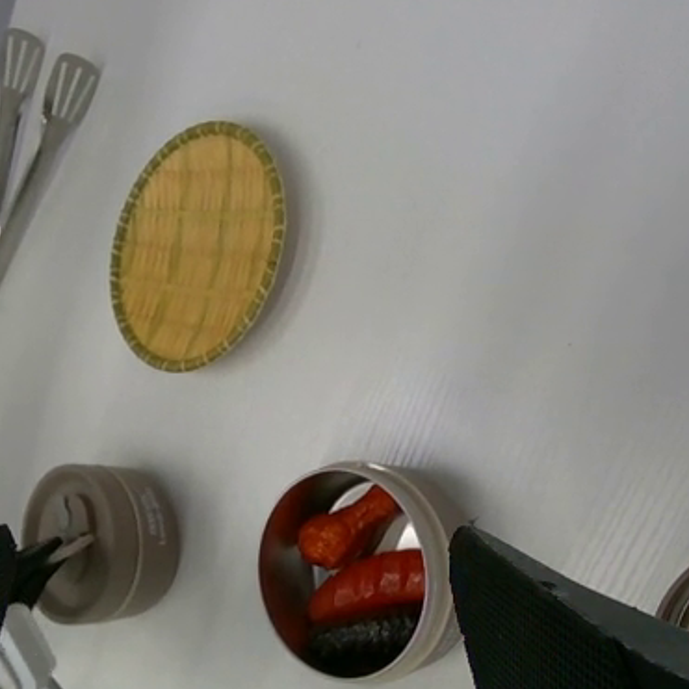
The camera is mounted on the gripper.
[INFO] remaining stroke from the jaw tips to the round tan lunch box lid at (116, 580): 16 cm
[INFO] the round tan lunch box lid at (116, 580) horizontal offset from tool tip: 8 cm to the left
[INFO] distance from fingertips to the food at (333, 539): 26 cm
